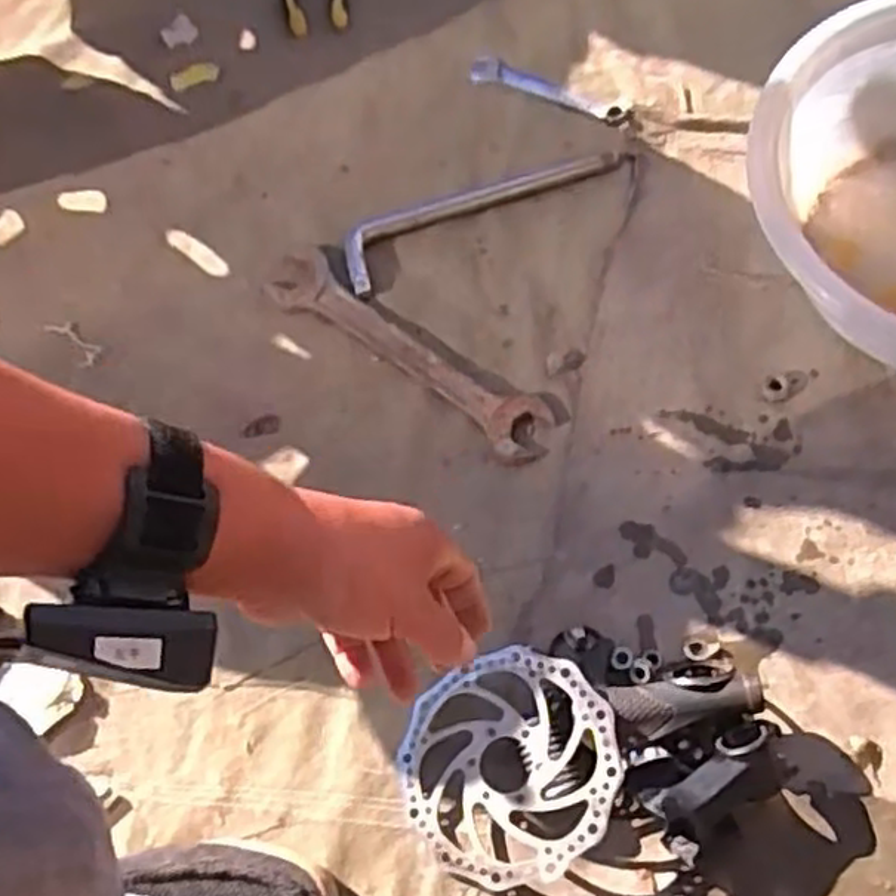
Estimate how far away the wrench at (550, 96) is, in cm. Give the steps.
Opposite edges: (471, 66), (632, 117)
Actual size parallel to the image plane: about 15.2 cm
Apparent size = sqrt((632 - 471)^2 + (117 - 66)^2) = 169 px
Focal length: about 960 px
Distance = focal length * actual size / apparent size = 960 * 15.2 / 169 = 86.3 cm
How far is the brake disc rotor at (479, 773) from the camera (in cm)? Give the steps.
Opposite edges: (509, 645), (509, 892)
Actual size parallel to the image plane: about 16.5 cm
Apparent size = 892 - 645 = 247 px
Distance = focal length * actual size / apparent size = 960 * 16.5 / 247 = 64.1 cm
